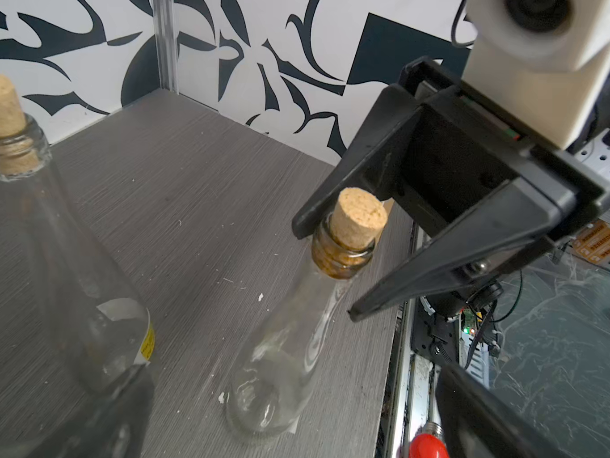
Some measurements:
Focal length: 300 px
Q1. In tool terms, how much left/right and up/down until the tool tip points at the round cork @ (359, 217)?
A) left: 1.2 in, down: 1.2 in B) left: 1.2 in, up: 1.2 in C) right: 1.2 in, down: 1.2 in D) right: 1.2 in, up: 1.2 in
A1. D

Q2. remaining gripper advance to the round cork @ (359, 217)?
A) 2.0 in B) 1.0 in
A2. A

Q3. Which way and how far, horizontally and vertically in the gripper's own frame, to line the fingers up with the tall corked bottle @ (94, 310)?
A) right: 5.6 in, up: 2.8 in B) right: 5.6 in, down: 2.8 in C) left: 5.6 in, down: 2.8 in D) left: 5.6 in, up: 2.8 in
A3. C

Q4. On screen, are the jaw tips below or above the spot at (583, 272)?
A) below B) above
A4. A

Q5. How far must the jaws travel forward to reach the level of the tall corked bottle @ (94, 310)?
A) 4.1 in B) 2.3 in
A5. A

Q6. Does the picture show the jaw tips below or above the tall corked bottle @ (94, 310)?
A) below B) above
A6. A

